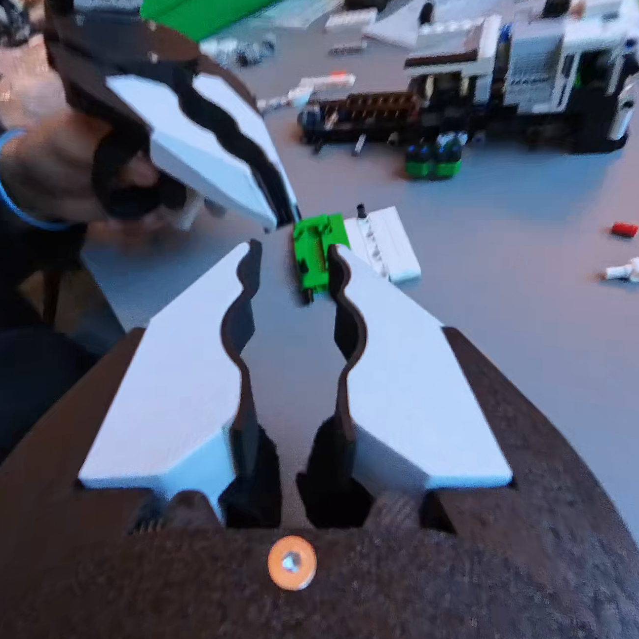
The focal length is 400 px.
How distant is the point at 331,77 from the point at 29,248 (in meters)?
0.292

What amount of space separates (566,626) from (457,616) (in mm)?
12

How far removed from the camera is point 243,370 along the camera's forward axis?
8.4cm

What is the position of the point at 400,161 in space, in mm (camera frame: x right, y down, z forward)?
(56, -113, 274)

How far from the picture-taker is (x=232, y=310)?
99 millimetres

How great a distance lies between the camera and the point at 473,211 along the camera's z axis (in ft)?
0.766

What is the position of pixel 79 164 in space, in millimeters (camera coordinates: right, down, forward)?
(-134, -87, 207)

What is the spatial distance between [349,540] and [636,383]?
163 millimetres

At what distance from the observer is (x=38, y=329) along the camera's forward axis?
0.263 m

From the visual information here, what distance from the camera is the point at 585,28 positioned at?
19.9cm

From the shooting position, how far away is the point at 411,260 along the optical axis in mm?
213

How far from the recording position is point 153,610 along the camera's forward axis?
47 mm

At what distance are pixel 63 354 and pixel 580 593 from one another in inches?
11.78

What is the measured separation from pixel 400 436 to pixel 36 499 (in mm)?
59

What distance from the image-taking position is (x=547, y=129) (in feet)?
0.819

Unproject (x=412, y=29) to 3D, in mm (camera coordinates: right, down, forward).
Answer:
(92, -291, 378)

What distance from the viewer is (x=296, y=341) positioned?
20.8 centimetres

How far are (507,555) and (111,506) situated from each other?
0.056 metres
